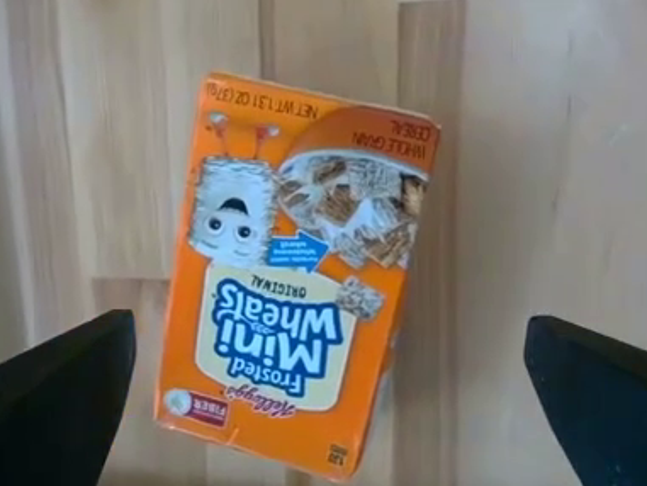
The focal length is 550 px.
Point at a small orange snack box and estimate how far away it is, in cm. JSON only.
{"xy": [309, 163], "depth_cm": 16.4}
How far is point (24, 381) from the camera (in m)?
0.07
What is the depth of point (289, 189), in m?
0.17
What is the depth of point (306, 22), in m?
0.20
